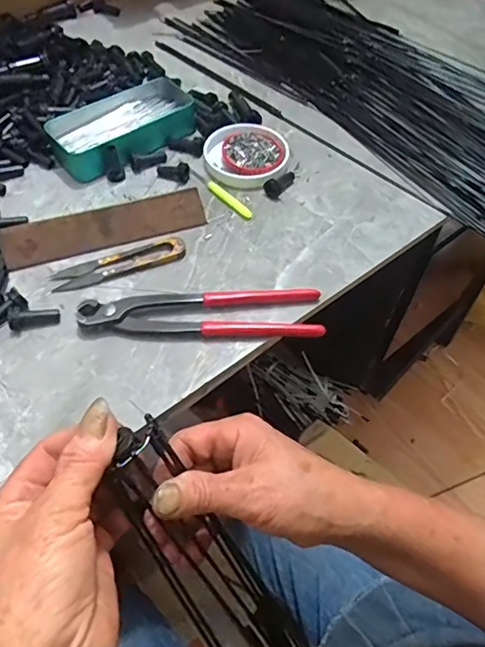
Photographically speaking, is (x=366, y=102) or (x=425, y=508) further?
(x=366, y=102)

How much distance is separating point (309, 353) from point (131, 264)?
0.696m

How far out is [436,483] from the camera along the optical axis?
1.180 m

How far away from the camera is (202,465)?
32.9cm

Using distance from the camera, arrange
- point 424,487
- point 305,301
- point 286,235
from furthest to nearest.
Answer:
point 424,487 > point 286,235 > point 305,301

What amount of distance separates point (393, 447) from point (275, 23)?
92.7 cm

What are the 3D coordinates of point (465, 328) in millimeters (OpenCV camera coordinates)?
(611, 14, 1386)

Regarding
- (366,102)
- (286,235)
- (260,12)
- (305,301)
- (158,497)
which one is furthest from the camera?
(260,12)

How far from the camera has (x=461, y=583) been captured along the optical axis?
312 mm

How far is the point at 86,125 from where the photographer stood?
57.4cm

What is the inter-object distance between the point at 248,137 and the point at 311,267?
0.189 metres

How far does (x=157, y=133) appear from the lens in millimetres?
567

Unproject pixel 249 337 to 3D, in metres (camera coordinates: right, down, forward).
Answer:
(0.007, 0.011, 0.430)

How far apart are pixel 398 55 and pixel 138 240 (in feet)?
1.518

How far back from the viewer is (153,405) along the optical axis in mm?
400

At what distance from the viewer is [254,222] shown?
50.9 centimetres

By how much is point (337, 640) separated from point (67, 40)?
2.531 ft

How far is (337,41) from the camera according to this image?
2.218ft

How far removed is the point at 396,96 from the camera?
0.630m

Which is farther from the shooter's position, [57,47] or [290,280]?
[57,47]

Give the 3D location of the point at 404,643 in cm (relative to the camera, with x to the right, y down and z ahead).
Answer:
(14.1, 27.6, 45.5)

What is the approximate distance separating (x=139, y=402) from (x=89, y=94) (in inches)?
16.01
